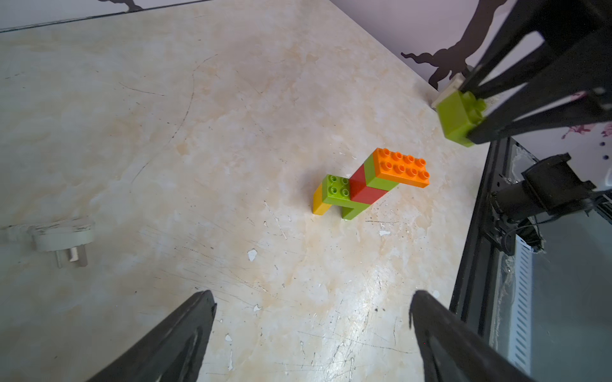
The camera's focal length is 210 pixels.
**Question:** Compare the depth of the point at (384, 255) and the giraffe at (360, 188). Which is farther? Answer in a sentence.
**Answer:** Between the point at (384, 255) and the giraffe at (360, 188), the one lying at greater depth is the point at (384, 255).

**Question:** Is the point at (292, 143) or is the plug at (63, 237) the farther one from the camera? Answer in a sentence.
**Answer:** Out of the point at (292, 143) and the plug at (63, 237), the one further from the camera is the point at (292, 143).

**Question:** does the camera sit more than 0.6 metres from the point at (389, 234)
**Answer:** No.

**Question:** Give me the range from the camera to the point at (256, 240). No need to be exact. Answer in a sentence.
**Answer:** The distance between the lens and the point at (256, 240) is 0.27 metres.

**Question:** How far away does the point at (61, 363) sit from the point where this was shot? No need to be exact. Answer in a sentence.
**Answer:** The point at (61, 363) is at a depth of 0.18 metres.

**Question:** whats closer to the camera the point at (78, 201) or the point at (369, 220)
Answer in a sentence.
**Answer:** Of the two, the point at (78, 201) and the point at (369, 220), the one nearest the camera is the point at (78, 201).

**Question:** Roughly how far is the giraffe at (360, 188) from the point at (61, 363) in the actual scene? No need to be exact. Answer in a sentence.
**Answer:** The giraffe at (360, 188) and the point at (61, 363) sit about 0.31 metres from each other.

